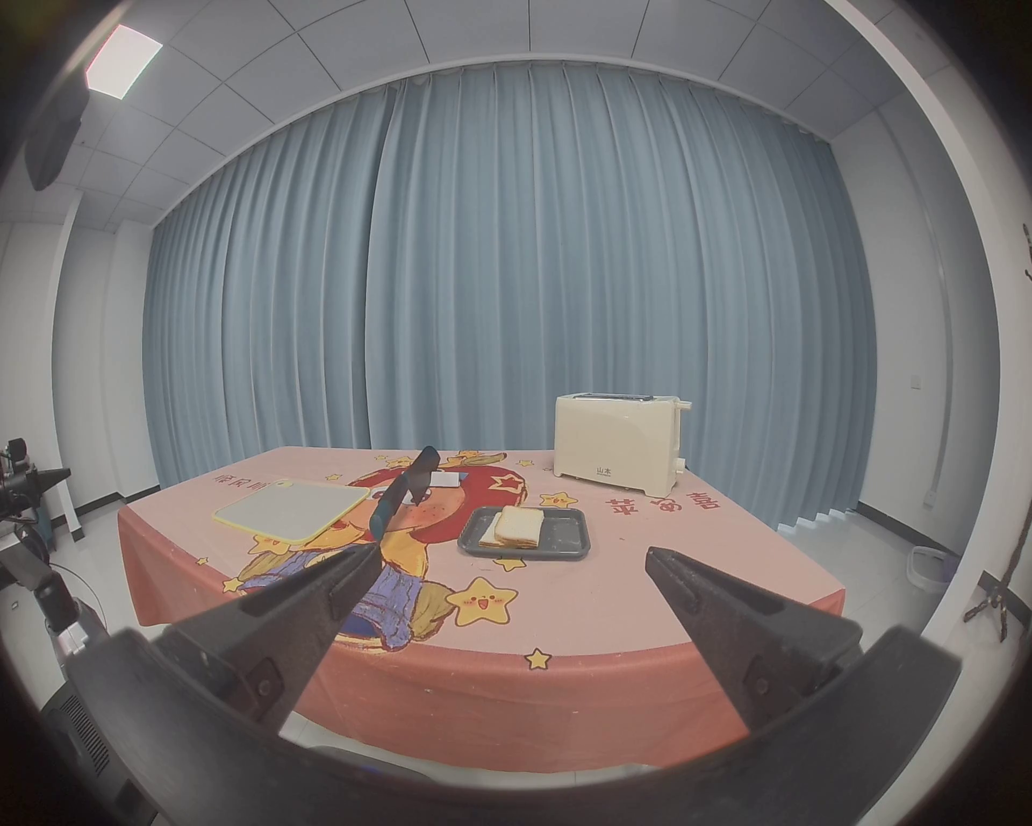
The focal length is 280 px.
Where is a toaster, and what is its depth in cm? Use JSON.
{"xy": [618, 440], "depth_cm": 45.9}
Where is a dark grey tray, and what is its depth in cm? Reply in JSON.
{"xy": [564, 529], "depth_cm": 35.8}
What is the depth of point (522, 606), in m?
0.230
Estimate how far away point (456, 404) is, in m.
1.226
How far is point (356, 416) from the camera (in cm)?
125.6
